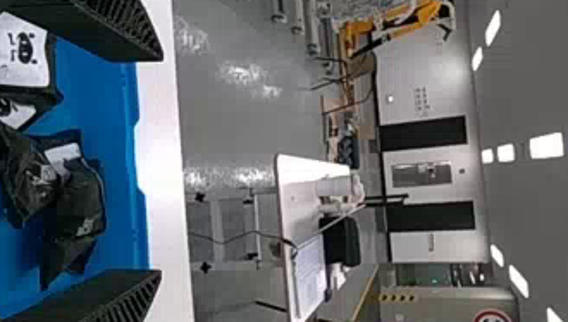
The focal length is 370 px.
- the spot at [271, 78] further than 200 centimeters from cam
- Yes
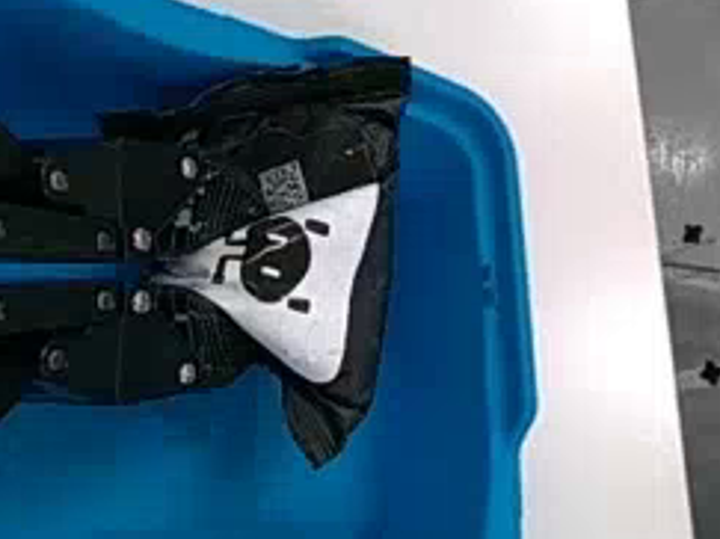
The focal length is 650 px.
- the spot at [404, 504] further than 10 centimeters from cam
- Yes
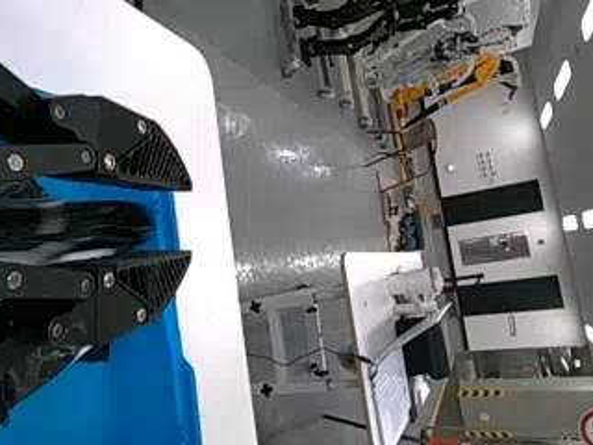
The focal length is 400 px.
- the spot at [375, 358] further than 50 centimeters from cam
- Yes
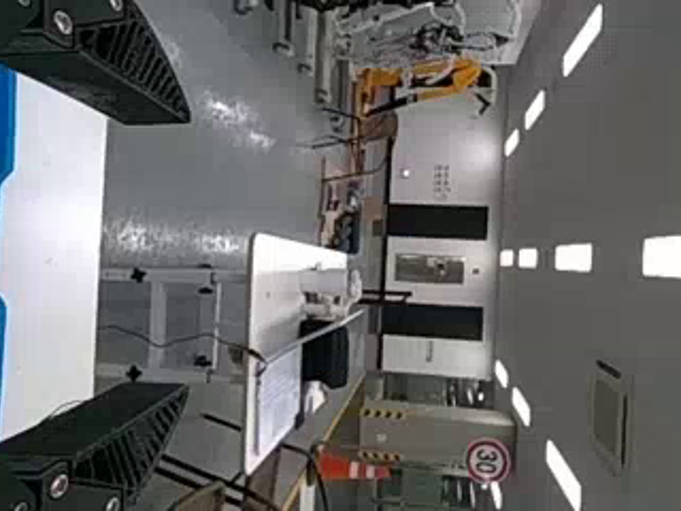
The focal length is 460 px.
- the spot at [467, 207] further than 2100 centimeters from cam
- No
